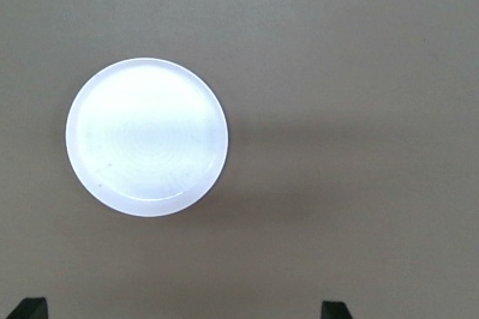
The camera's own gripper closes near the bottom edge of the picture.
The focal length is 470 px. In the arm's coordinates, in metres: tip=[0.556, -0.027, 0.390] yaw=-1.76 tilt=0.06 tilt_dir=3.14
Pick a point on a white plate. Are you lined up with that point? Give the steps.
White plate: at (145, 122)
Going straight down, the gripper lands at: (203, 139)
Error right in the image ≈ -0.066 m
Error up in the image ≈ 0.019 m
Image right, in the arm's axes = (cos(yaw), sin(yaw)) = (cos(-1.76), sin(-1.76)) = (-0.188, -0.982)
Image up, in the arm's axes = (-sin(yaw), cos(yaw)) = (0.982, -0.188)
Move = error right · image right + error up · image up = -0.066 · (-0.188, -0.982) + 0.019 · (0.982, -0.188) = (0.031, 0.061) m
New position = tip + move = (0.556, -0.027) + (0.031, 0.061) = (0.587, 0.034) m
Distance to move = √(0.031² + 0.061²) = 0.068 m
Lined up (within 0.02 m)? 0.068 ≥ 0.02, so no
